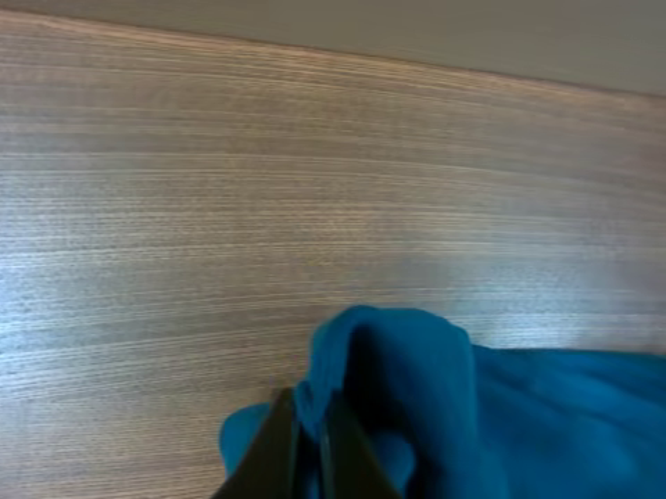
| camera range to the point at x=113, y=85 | 33.5 cm |
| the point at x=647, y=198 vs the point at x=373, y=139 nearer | the point at x=373, y=139 |
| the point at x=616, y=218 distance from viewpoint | 46.2 cm |
